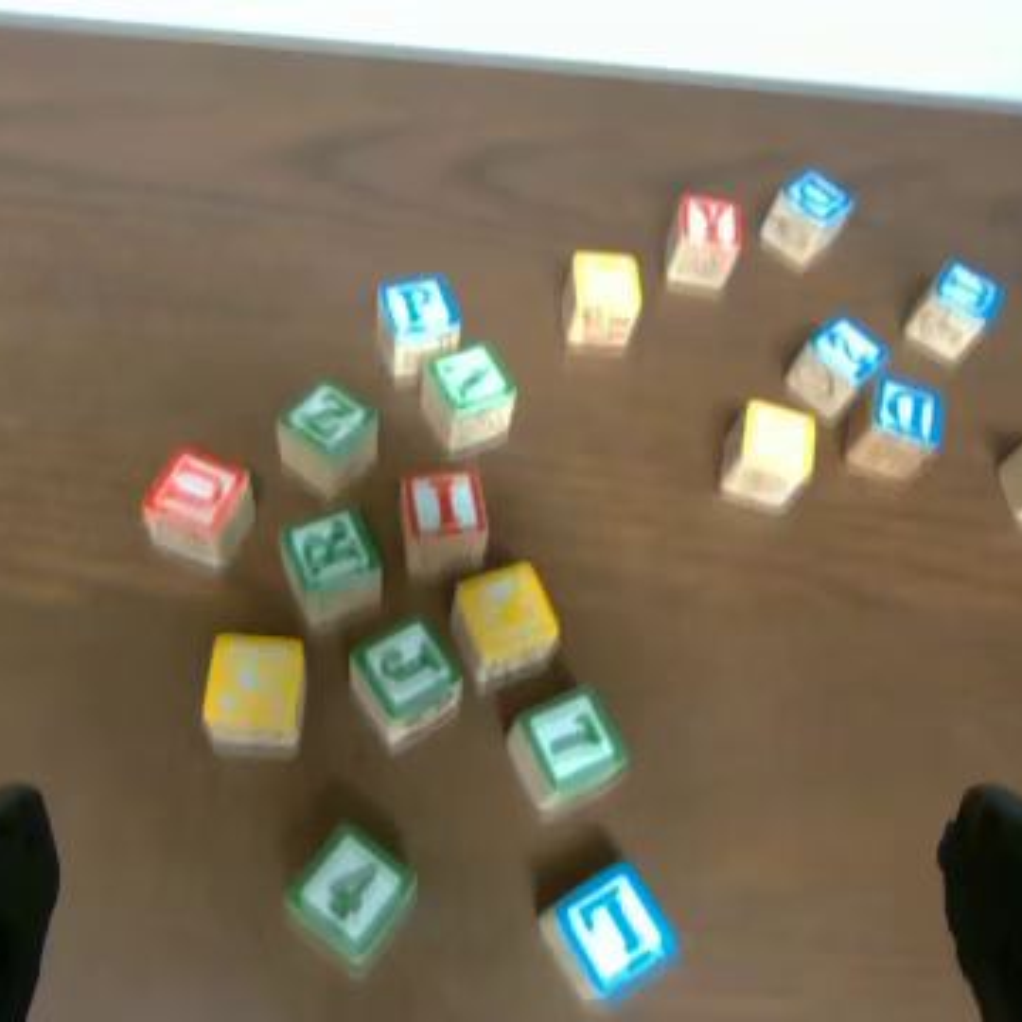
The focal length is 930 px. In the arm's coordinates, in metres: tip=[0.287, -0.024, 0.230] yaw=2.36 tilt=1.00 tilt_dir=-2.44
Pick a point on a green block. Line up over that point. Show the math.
Green block: at (330, 552)
Spot straight below the gripper: (385, 990)
Offset right in the picture: about -0.030 m
Offset up in the picture: about 0.141 m
Picture right, in the arm's axes = (cos(yaw), sin(yaw)) = (cos(2.36), sin(2.36)) = (-0.710, 0.704)
Picture up, in the arm's axes = (-sin(yaw), cos(yaw)) = (-0.704, -0.710)
Move = offset right * picture right + offset up * picture up = -0.030 * (-0.710, 0.704) + 0.141 * (-0.704, -0.710) = (-0.078, -0.121) m
New position = tip + move = (0.287, -0.024) + (-0.078, -0.121) = (0.209, -0.145) m
Distance to move = sqrt((-0.078)^2 + (-0.121)^2) = 0.144 m
Lined up to begin with (within 0.02 m)? 0.144 >= 0.02, so no
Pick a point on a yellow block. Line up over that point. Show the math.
Yellow block: at (254, 668)
Spot straight below the gripper: (385, 990)
Offset right in the picture: about -0.052 m
Offset up in the picture: about 0.095 m
Picture right, in the arm's axes = (cos(yaw), sin(yaw)) = (cos(2.36), sin(2.36)) = (-0.710, 0.704)
Picture up, in the arm's axes = (-sin(yaw), cos(yaw)) = (-0.704, -0.710)
Move = offset right * picture right + offset up * picture up = -0.052 * (-0.710, 0.704) + 0.095 * (-0.704, -0.710) = (-0.030, -0.104) m
New position = tip + move = (0.287, -0.024) + (-0.030, -0.104) = (0.257, -0.128) m
Distance to move = sqrt((-0.030)^2 + (-0.104)^2) = 0.108 m
Lined up to begin with (within 0.02 m)? 0.108 >= 0.02, so no
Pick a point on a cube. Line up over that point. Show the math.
Cube: at (197, 501)
Spot straight below the gripper: (385, 990)
Offset right in the picture: about -0.081 m
Offset up in the picture: about 0.158 m
Picture right, in the arm's axes = (cos(yaw), sin(yaw)) = (cos(2.36), sin(2.36)) = (-0.710, 0.704)
Picture up, in the arm's axes = (-sin(yaw), cos(yaw)) = (-0.704, -0.710)
Move = offset right * picture right + offset up * picture up = -0.081 * (-0.710, 0.704) + 0.158 * (-0.704, -0.710) = (-0.054, -0.169) m
New position = tip + move = (0.287, -0.024) + (-0.054, -0.169) = (0.233, -0.193) m
Distance to move = sqrt((-0.054)^2 + (-0.169)^2) = 0.177 m
Lined up to begin with (within 0.02 m)? 0.177 >= 0.02, so no
